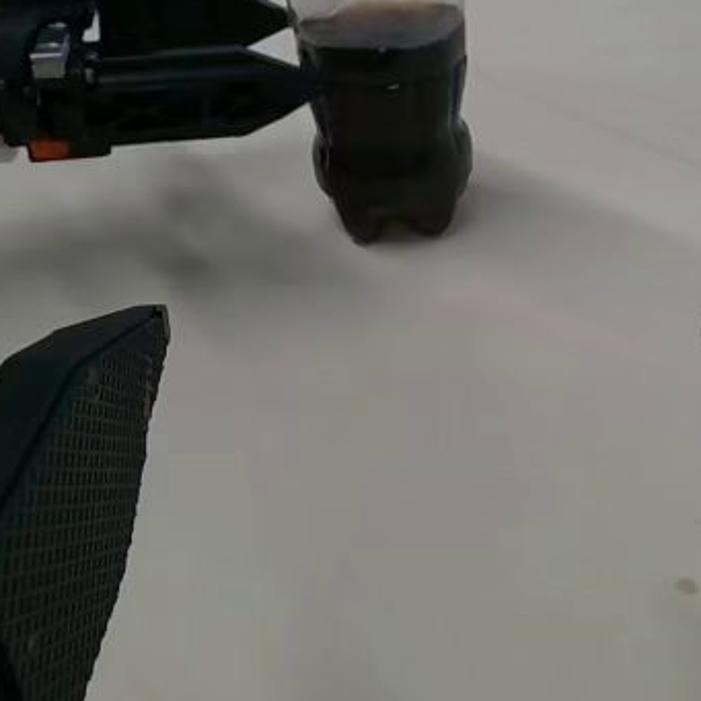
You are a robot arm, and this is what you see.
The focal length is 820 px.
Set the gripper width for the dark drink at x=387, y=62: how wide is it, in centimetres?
5.1 cm
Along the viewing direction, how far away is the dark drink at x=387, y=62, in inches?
10.4 in
